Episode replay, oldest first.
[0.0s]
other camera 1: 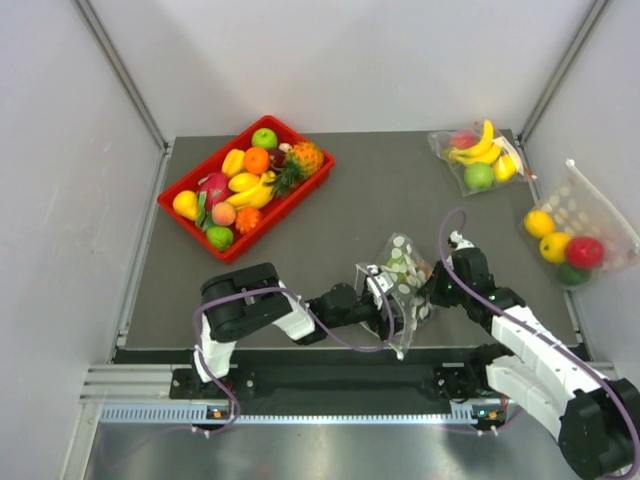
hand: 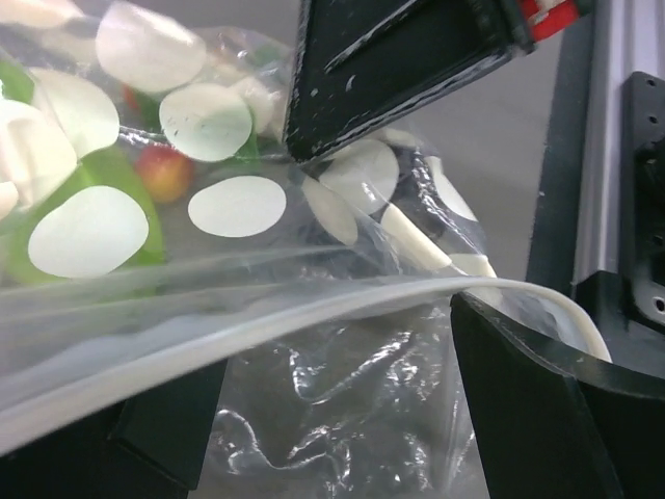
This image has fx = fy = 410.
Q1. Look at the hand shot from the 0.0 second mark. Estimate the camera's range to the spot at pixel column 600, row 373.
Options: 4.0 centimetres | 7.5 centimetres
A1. 7.5 centimetres

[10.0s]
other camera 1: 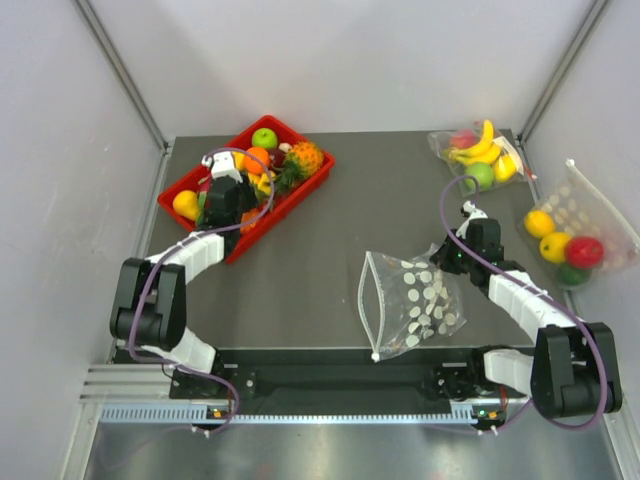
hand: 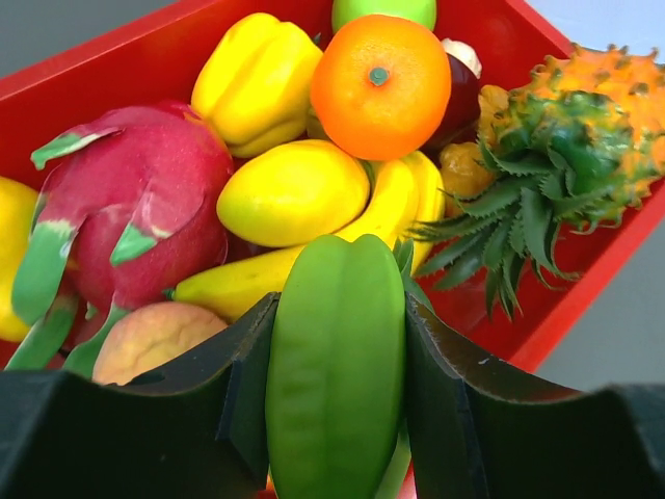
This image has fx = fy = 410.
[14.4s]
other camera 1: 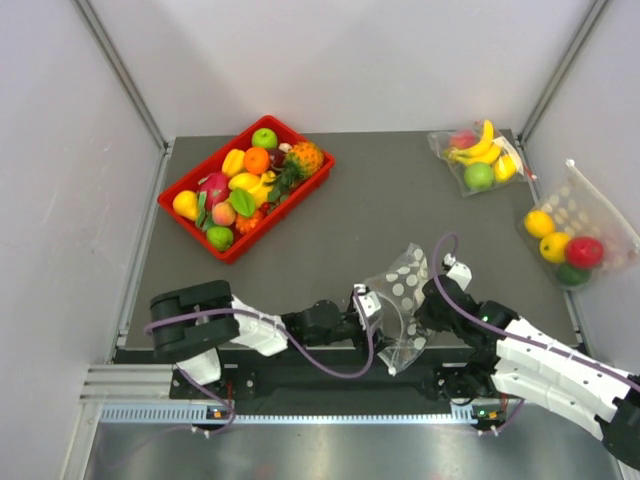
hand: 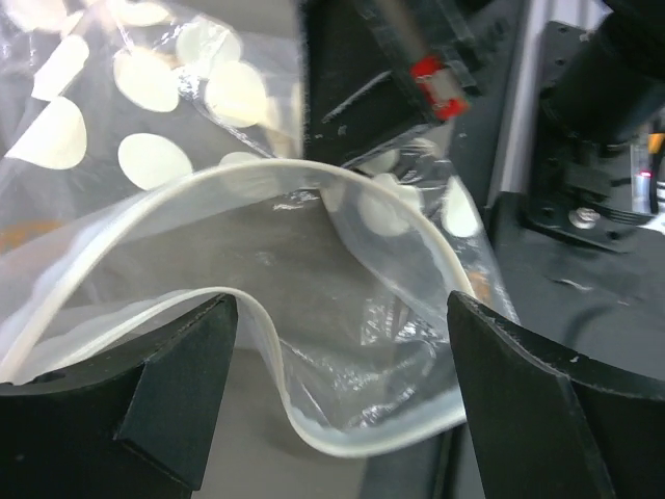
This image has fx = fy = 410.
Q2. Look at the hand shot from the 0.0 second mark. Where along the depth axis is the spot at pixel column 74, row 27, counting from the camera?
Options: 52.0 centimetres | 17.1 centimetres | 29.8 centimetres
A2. 17.1 centimetres

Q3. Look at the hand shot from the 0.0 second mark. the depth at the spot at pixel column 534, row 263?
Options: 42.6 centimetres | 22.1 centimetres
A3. 22.1 centimetres

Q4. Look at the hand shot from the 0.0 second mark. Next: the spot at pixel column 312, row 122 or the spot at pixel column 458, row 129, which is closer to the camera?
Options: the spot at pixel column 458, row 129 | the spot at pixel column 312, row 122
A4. the spot at pixel column 312, row 122

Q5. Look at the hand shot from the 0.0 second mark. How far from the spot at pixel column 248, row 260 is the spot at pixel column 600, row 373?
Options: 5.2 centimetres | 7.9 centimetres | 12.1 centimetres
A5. 12.1 centimetres

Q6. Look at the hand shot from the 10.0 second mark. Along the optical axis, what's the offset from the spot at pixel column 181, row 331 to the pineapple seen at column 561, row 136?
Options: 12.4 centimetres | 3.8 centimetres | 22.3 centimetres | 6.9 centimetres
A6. 3.8 centimetres

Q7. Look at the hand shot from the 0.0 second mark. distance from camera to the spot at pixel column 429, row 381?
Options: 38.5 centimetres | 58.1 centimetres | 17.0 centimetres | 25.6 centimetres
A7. 17.0 centimetres

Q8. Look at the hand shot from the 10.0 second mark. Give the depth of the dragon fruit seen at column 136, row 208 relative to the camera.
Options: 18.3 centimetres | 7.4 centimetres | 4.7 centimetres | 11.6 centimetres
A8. 18.3 centimetres

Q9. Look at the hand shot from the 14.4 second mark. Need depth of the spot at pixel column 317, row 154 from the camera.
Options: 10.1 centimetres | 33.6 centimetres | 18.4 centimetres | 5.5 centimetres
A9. 18.4 centimetres

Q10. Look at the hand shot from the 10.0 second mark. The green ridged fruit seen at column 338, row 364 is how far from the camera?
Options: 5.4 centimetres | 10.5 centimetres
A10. 10.5 centimetres

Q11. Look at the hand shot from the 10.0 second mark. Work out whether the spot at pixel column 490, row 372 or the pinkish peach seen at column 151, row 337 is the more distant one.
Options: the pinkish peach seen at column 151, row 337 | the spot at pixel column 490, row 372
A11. the pinkish peach seen at column 151, row 337

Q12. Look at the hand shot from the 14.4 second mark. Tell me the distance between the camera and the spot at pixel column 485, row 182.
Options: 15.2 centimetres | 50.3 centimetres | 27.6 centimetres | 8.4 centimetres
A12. 27.6 centimetres

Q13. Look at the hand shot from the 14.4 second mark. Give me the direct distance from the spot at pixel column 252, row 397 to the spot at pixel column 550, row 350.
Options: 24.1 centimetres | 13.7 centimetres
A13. 13.7 centimetres

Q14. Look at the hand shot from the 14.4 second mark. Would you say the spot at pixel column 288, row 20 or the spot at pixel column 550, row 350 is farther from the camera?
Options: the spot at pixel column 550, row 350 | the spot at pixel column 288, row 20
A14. the spot at pixel column 288, row 20

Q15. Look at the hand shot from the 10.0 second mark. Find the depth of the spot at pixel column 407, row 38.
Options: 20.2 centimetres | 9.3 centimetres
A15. 20.2 centimetres

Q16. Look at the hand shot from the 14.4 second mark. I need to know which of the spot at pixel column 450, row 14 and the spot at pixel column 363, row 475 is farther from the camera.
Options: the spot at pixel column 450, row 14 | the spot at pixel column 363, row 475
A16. the spot at pixel column 363, row 475

